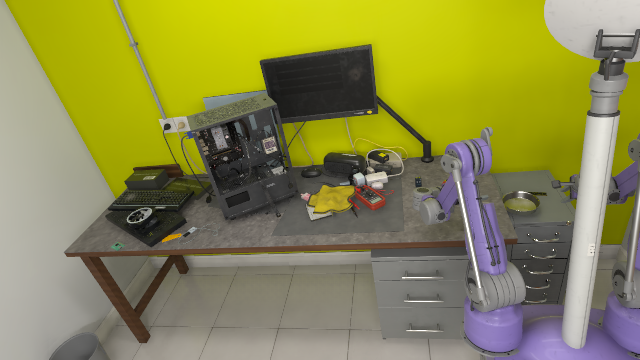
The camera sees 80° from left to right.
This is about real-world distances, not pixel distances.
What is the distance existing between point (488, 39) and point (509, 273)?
3.554 ft

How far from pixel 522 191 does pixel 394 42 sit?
0.89 meters

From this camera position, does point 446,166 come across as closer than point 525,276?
Yes

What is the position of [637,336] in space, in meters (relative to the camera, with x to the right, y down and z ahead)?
(0.771, 0.380, 0.926)

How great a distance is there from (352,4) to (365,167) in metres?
0.75

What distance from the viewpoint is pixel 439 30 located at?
162.8 centimetres

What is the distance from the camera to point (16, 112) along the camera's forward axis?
6.076 ft

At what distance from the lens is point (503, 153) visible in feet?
6.22

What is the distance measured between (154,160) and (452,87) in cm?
167.9

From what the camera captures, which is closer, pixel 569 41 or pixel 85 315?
pixel 569 41

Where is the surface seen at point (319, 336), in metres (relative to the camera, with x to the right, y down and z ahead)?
(-0.003, 0.840, 2.046)

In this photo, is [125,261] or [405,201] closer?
[405,201]

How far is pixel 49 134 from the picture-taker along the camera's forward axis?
201.8cm

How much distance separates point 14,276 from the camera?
1.79 meters

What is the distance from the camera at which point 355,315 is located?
2118mm

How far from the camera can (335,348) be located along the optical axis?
1.97 metres

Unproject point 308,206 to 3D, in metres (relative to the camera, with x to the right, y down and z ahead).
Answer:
(-0.053, 0.122, 1.752)

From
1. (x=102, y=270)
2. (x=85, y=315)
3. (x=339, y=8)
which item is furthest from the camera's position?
(x=85, y=315)

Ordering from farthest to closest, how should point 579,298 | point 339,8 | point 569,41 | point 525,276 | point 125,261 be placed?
point 125,261 → point 525,276 → point 339,8 → point 579,298 → point 569,41

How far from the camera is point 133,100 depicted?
2032 mm

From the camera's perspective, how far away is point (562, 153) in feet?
6.08

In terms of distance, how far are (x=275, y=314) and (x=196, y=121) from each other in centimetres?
122.9

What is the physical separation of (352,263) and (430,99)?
116.4 cm
